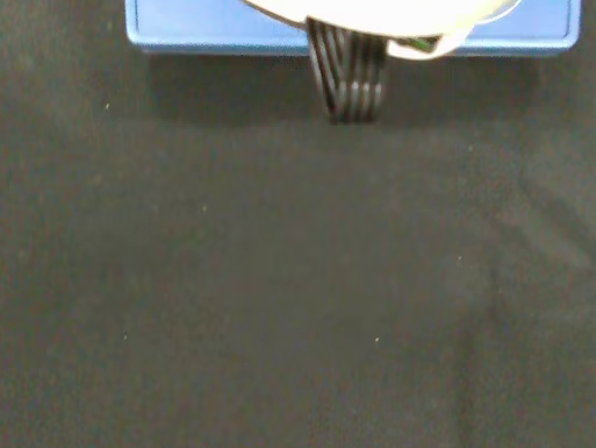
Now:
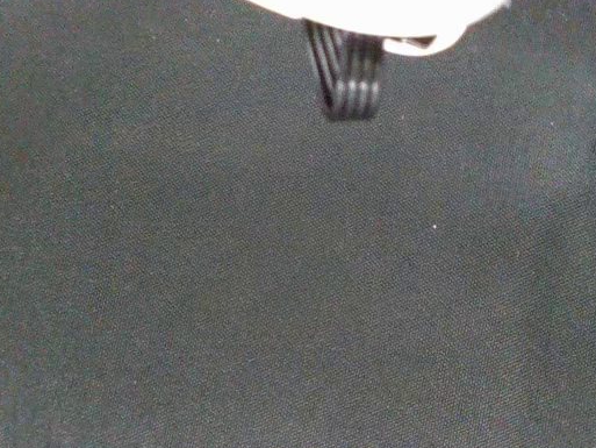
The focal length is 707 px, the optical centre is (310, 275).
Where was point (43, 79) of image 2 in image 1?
[73, 243]
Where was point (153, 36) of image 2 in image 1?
[157, 207]
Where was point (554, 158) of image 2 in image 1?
[464, 284]
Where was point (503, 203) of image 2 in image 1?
[428, 319]
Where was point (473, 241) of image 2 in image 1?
[407, 350]
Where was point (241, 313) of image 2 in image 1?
[229, 416]
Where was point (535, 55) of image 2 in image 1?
[444, 208]
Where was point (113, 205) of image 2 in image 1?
[128, 336]
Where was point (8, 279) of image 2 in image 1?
[46, 399]
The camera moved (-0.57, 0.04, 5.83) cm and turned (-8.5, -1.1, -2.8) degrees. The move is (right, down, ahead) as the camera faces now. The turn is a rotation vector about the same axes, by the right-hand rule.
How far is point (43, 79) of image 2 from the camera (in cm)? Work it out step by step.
Match in image 1: (73, 243)
Lens distortion: small
Corrected for the turn = (73, 243) rotated by (8.5, 1.1, 2.8) degrees = (88, 126)
Parallax in y = 126 - 79 = 47 px
Pixels from centre = 126 - 275 = -149 px
Depth = (focal length * move down - pixels from centre * move ahead) / parallax = (707 * 0.04 - (-149) * 5.83) / 47 = (28.28 - (-868.67)) / 47 = 896.95 / 47 = 19.1 cm
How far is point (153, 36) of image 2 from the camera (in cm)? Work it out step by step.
Match in image 1: (157, 207)
Lens distortion: small
Corrected for the turn = (157, 207) rotated by (8.5, 1.1, 2.8) degrees = (173, 92)
Parallax in y = 92 - 36 = 56 px
Pixels from centre = 92 - 275 = -183 px
Depth = (focal length * move down - pixels from centre * move ahead) / parallax = (707 * 0.04 - (-183) * 5.83) / 56 = (28.28 - (-1066.89)) / 56 = 1095.17 / 56 = 19.6 cm
